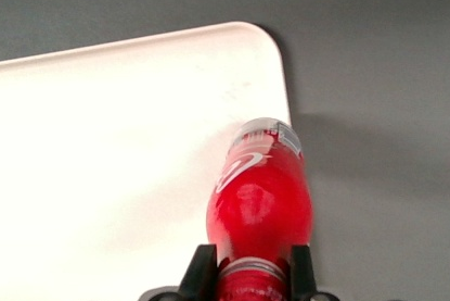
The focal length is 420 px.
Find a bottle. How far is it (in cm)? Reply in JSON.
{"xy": [257, 197], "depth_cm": 17.1}
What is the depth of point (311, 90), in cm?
34.6
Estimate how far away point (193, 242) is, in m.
0.38
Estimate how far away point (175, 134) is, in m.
0.36
